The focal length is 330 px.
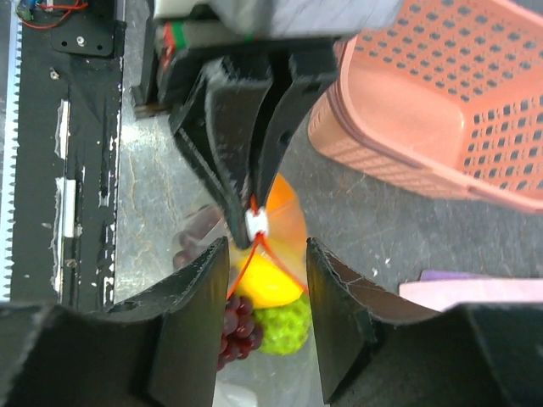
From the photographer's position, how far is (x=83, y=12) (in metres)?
0.405

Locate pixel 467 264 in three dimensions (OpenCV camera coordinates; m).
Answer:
(0.300, 0.092, 0.503)

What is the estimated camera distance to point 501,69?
0.409 meters

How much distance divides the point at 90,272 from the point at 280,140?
1.164 ft

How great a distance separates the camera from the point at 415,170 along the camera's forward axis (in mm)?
319

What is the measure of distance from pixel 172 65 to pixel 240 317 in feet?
0.680

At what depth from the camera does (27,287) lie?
1.267 feet

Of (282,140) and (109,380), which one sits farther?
(282,140)

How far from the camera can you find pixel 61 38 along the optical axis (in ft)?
1.312

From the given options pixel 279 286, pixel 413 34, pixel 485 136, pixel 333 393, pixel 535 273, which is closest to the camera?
pixel 333 393

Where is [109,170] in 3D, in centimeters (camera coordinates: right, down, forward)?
(-20.2, -4.3, 41.2)

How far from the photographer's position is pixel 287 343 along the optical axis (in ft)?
1.022

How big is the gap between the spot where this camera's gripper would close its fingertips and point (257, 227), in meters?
0.033

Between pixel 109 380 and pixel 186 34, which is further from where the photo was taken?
pixel 186 34

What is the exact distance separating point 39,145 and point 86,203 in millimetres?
88

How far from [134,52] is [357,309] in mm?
458

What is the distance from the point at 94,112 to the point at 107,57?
0.235 ft

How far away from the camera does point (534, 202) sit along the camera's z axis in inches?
12.74

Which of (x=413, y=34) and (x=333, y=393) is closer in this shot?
(x=333, y=393)

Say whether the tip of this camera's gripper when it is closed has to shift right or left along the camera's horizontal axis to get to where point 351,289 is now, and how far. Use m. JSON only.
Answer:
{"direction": "right", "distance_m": 0.023}

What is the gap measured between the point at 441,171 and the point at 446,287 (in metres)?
0.256

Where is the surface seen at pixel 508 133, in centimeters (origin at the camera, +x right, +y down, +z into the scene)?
(31.0, -9.3, 42.7)

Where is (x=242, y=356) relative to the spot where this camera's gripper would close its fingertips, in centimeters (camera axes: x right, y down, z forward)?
(-2.2, 10.7, 11.9)

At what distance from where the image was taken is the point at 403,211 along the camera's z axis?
19.12 inches

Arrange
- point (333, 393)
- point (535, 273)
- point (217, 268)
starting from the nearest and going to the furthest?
point (333, 393) → point (217, 268) → point (535, 273)

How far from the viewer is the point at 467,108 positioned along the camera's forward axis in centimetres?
48.9

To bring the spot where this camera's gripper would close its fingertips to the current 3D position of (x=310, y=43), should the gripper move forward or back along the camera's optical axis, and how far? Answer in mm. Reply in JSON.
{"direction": "back", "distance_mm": 32}
